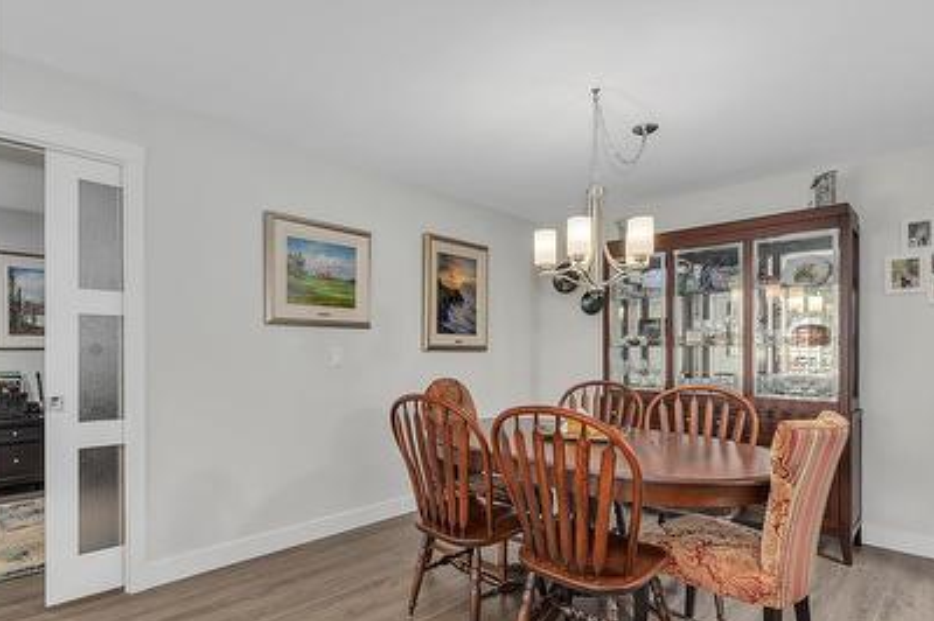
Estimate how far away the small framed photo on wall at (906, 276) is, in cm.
319.3
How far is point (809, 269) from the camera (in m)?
3.271
